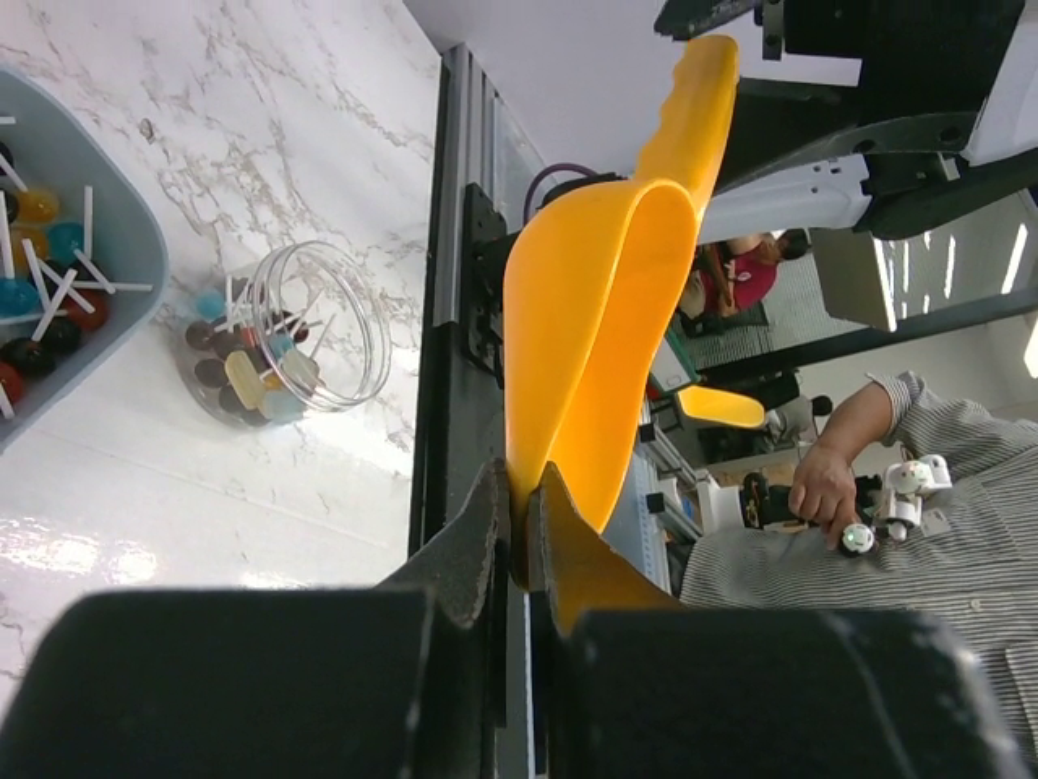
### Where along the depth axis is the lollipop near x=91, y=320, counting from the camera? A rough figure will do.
About 25cm.

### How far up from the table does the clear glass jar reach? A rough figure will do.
It's 3cm tall.

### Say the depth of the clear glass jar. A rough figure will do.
I'd say 33cm.

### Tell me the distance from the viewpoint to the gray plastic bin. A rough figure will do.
Somewhere near 23cm.

